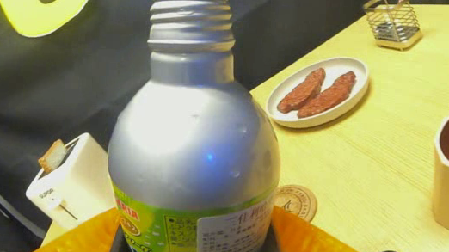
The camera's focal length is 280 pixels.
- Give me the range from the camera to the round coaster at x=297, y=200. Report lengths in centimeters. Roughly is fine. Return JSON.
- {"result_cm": 35}
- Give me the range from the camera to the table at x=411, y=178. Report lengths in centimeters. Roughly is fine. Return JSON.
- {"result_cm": 28}
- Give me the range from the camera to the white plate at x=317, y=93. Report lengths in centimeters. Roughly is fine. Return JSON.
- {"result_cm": 54}
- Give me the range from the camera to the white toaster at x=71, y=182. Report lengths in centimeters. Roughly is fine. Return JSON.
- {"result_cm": 38}
